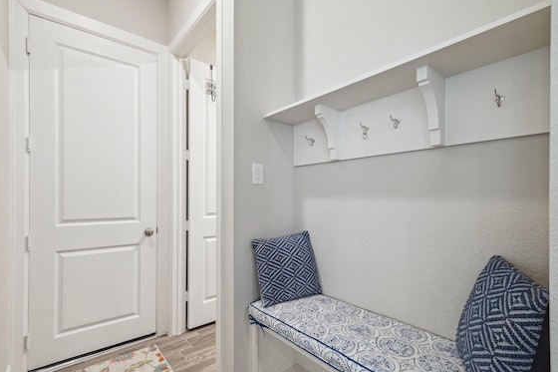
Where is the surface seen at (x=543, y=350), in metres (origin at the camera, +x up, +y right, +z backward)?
(-0.38, 0.61, -0.66)

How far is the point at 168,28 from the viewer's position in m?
2.27

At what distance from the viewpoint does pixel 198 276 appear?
2269mm

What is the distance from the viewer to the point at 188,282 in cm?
222

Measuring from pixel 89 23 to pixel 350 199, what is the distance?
6.94 ft

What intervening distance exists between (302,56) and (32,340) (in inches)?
94.4

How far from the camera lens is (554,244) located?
22.7 inches

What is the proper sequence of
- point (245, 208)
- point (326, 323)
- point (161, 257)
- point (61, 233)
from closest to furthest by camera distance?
point (326, 323) < point (245, 208) < point (61, 233) < point (161, 257)

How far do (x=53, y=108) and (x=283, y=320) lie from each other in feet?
6.26

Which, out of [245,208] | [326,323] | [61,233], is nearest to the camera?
[326,323]

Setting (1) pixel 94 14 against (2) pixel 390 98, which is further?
(1) pixel 94 14

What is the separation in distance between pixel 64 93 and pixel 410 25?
2064 mm

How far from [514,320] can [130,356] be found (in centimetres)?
210

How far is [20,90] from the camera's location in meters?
1.66

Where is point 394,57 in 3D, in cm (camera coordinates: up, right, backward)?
(59, 52, -128)

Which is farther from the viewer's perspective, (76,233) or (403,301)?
(76,233)

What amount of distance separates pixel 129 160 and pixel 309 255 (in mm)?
1479

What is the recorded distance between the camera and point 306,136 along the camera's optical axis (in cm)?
164

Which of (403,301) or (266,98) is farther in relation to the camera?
(266,98)

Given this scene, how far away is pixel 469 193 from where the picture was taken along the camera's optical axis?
41.0 inches

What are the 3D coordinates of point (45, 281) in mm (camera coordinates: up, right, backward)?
(-600, -1467, -1727)

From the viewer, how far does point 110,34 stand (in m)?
1.99

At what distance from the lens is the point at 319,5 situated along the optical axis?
1.63 metres
